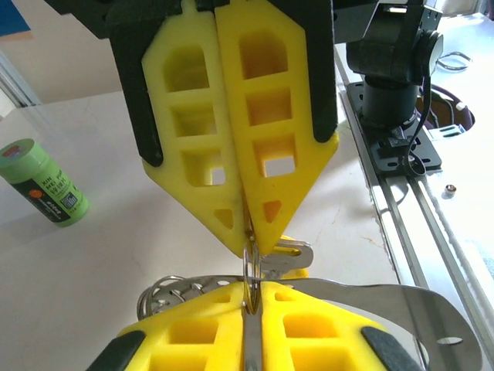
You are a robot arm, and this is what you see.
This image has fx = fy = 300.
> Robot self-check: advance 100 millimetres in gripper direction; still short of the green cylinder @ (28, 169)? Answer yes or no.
Yes
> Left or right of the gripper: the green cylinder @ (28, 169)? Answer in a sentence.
Relative to my fingers, the green cylinder @ (28, 169) is on my left.
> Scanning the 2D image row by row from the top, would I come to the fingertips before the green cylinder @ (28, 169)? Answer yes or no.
No.
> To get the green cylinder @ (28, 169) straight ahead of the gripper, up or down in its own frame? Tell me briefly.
It's down in the gripper's frame.
